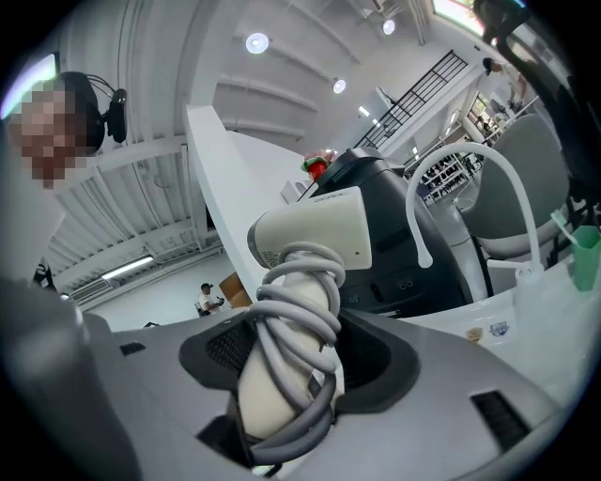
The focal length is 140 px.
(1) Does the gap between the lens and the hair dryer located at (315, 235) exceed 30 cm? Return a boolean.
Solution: False
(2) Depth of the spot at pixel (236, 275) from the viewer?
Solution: 146.5 cm.
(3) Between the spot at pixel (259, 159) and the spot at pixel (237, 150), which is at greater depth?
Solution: The spot at pixel (259, 159).
